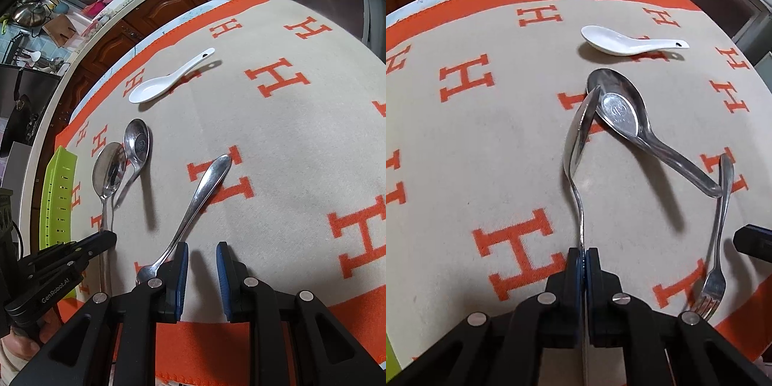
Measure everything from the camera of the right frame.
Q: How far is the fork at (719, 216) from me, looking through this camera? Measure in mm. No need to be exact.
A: 149 millimetres
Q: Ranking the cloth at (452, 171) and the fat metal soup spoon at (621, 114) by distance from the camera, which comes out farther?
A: The fat metal soup spoon
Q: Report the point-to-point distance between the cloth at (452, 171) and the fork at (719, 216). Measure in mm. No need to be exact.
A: 197 millimetres
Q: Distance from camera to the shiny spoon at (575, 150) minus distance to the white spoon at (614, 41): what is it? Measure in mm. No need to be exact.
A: -27 millimetres
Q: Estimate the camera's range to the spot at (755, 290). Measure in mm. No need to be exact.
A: 137 millimetres
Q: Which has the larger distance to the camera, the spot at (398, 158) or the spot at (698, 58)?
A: The spot at (698, 58)
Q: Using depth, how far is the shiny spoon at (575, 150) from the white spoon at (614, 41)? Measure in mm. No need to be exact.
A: 122 millimetres
